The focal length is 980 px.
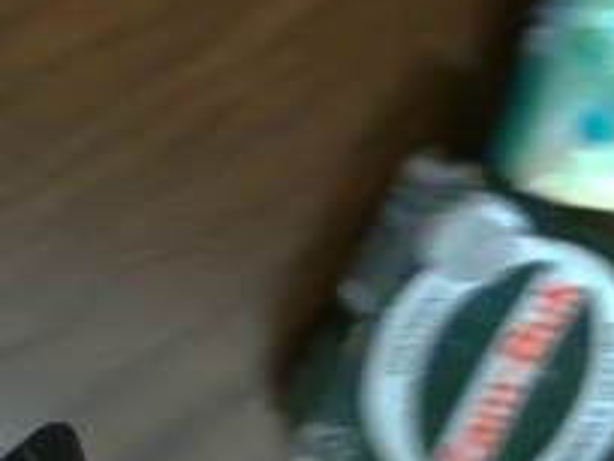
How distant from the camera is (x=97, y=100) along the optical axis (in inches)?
7.12

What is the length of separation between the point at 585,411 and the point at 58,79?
0.12m

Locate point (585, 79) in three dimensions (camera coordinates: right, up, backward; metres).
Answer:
(0.050, 0.027, -0.169)

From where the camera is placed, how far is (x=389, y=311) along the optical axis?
0.585ft

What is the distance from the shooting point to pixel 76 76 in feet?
0.59

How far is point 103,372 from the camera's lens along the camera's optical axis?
0.639 ft

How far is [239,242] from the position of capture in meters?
0.19

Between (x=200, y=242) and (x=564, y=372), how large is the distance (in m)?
0.07

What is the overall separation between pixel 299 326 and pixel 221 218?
2.8cm

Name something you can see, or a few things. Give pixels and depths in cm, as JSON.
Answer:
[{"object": "dark green packet", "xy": [495, 369], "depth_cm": 18.3}]

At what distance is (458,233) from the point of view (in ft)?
0.58

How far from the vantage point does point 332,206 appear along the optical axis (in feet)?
0.64

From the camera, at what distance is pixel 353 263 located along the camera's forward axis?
198 mm

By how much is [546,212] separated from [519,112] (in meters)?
0.02

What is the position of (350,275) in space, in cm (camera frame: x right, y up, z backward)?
(0.9, -0.9, -19.7)
